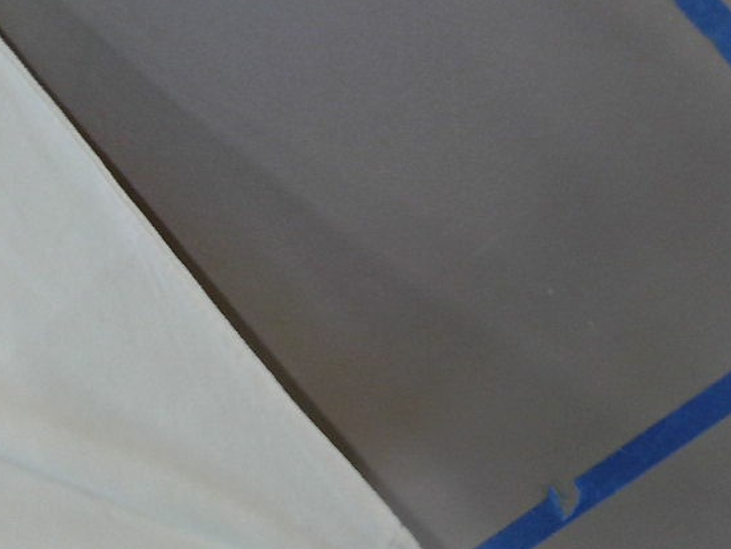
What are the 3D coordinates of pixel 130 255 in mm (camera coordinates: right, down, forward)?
(-84, -7, 221)

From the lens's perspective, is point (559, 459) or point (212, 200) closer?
point (559, 459)

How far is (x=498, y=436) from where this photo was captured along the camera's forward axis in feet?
0.65

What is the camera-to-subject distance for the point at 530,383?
0.641ft

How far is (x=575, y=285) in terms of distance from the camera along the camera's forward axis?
0.19 metres

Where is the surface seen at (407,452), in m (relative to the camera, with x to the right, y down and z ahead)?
(0.014, 0.059, 0.205)

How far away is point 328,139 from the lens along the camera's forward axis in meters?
0.21

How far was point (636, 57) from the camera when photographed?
0.606 feet

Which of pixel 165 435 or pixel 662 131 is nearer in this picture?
pixel 662 131

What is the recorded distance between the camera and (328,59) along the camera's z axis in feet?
0.68

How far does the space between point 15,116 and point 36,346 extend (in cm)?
8.7

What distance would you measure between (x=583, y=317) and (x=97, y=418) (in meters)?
0.17

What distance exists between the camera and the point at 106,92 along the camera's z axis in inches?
8.86

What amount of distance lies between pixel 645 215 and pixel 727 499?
89 mm

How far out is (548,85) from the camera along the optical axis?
191mm

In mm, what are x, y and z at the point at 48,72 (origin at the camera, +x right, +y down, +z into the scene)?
(-119, -76, 230)

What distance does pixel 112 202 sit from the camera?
223 millimetres

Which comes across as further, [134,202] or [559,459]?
[134,202]

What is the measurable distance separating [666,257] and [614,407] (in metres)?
0.05

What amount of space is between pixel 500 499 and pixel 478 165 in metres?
0.11

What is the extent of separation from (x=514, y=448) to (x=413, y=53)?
0.434ft
